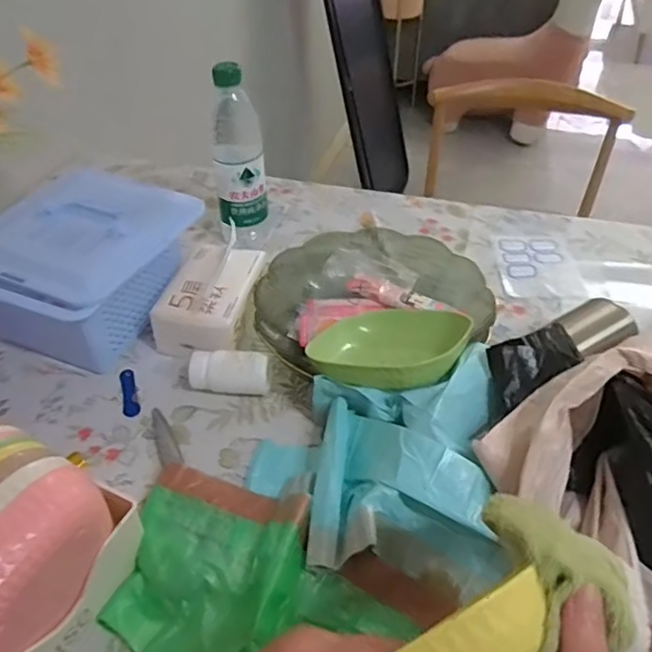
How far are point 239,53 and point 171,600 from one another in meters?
1.55

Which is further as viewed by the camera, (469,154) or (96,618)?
(469,154)

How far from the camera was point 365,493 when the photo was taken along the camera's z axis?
45.8 cm

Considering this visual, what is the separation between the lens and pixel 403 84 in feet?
8.99

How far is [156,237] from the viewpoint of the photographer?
1.966 feet

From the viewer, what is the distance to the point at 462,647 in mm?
247

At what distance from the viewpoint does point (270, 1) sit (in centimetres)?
162.6

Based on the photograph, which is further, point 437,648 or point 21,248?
point 21,248

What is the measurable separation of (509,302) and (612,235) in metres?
0.21

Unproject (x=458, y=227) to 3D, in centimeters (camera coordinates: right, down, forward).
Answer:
(17.4, -13.0, 77.2)

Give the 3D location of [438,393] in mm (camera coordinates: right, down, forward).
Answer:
(91, 55, 477)

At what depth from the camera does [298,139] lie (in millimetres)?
2106

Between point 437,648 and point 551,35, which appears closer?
point 437,648

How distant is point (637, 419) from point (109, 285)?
1.487 ft

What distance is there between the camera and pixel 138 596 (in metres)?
0.42

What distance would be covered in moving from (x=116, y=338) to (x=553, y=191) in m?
2.44

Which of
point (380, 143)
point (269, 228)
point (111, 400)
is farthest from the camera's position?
point (380, 143)

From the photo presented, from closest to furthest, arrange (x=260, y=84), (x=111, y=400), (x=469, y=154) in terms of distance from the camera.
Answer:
1. (x=111, y=400)
2. (x=260, y=84)
3. (x=469, y=154)

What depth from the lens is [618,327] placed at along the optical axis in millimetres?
565

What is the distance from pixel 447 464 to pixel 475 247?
37.0cm

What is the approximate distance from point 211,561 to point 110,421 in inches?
7.64

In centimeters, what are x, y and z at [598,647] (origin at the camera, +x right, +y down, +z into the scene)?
(11.7, 14.0, 26.0)

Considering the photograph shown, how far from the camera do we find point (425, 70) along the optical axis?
8.546 ft
